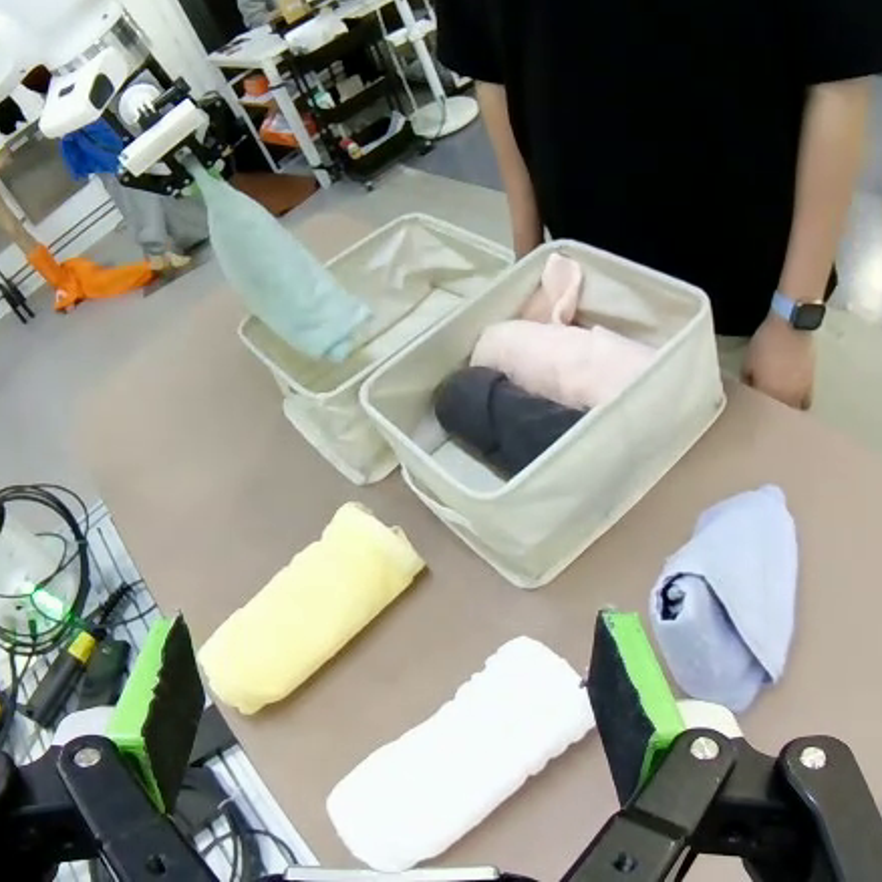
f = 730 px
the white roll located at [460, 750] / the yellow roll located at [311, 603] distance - 7.9 in
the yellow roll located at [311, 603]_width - 3.6 in
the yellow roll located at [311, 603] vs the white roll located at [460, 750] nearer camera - The white roll
